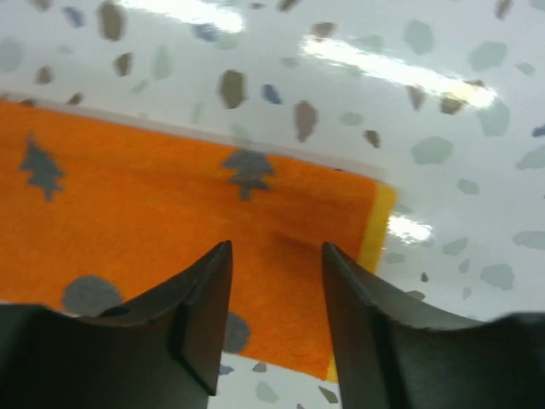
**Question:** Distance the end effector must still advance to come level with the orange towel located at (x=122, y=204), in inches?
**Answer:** 1.6 inches

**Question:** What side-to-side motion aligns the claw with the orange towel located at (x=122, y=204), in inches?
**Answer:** left by 3.4 inches

